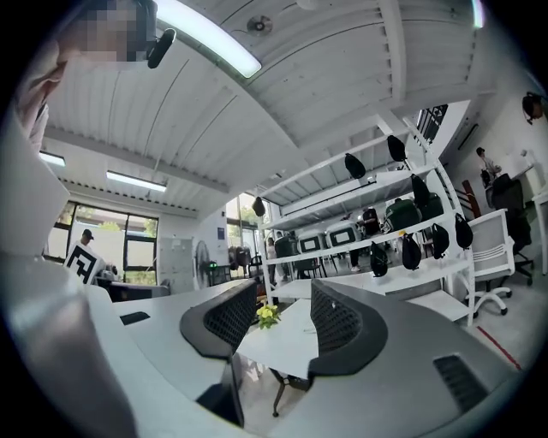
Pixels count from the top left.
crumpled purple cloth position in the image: Not in view
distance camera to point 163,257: 8 ft
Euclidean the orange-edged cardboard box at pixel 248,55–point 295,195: Orange-edged cardboard box not found
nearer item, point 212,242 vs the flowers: The flowers
